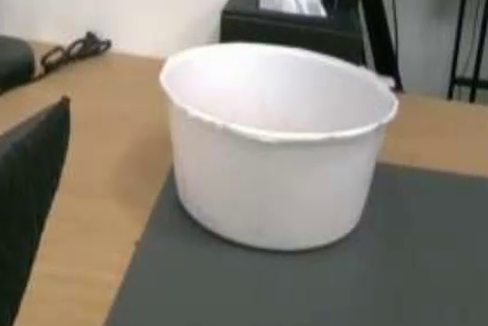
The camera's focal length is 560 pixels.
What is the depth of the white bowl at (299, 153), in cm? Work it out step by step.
True span ≈ 18.0 cm
Opposite edges: (171, 120), (372, 173)
Span in pixels = √((372 - 171)² + (173 - 120)²) = 208 px
Depth = focal length · true span / span in pixels = 560 · 18.0 / 208 = 48.5 cm
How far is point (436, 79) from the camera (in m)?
3.008
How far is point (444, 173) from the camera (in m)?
0.639
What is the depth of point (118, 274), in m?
0.453
